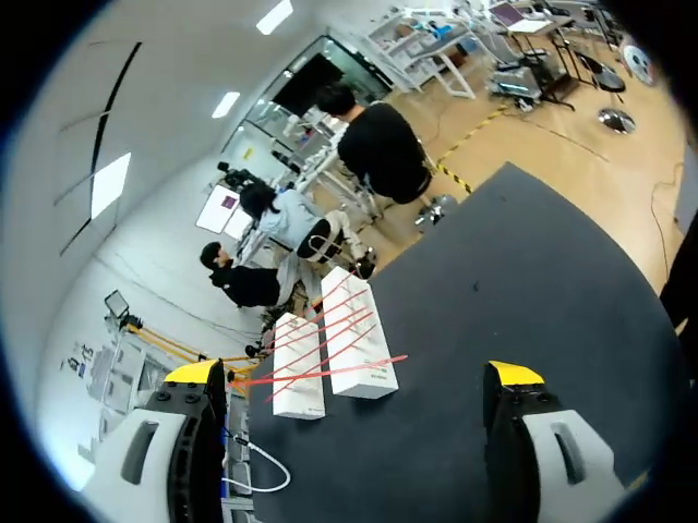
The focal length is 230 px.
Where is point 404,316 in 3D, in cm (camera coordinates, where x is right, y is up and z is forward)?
(10.3, -10.4, 46.3)

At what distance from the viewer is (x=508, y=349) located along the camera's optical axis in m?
0.28

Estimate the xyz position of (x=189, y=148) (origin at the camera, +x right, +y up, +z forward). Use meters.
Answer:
(-3.172, 2.259, 3.125)

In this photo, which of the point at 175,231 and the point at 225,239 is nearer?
the point at 175,231

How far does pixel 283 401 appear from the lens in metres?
0.43

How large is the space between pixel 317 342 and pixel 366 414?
0.27m

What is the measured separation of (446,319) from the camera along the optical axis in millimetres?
388

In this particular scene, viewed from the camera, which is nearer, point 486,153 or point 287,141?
point 486,153

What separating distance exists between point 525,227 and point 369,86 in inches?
227.89

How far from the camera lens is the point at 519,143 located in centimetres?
125.4

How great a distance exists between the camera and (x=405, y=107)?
10.707 ft

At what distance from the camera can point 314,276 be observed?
7.404ft

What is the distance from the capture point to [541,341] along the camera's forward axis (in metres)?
0.24

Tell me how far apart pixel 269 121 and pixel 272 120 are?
6.1 centimetres

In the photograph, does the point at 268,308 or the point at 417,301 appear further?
the point at 268,308

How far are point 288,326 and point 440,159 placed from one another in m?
2.01

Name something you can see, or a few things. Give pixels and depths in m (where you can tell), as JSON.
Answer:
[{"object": "blocks", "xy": [359, 343], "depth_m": 0.392}, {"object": "tape", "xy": [351, 365]}]

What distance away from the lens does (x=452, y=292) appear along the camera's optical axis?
0.41 m
